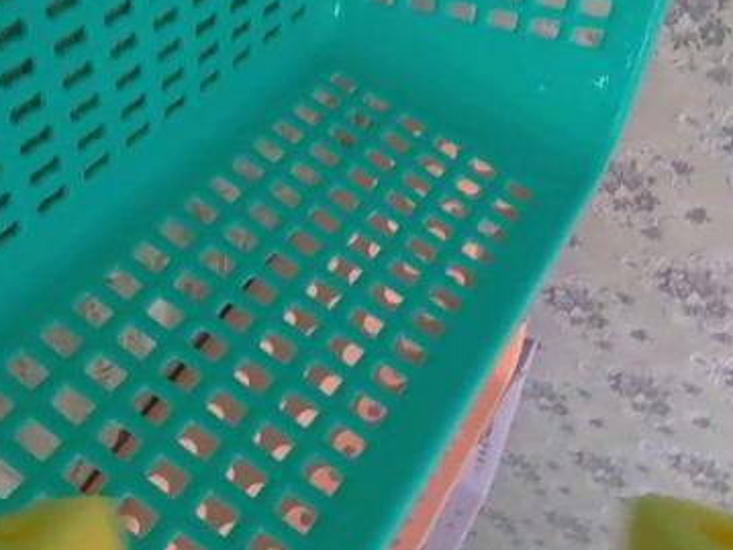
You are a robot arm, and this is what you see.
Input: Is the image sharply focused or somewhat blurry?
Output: Somewhat blurry
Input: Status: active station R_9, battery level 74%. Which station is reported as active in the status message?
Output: R_9
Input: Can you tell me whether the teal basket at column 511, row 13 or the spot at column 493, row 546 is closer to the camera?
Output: The teal basket at column 511, row 13
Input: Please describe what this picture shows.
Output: The picture shows an empty teal plastic basket with a perforated base, above orange and pale purple items on a grey floral-patterned surface, with yellow-green gripper tips at the lower edge.
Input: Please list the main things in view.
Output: Basket, patterned surface, orange and lilac items, gripper tips
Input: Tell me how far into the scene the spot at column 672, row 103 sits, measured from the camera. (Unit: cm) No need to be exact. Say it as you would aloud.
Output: Forty-three centimetres
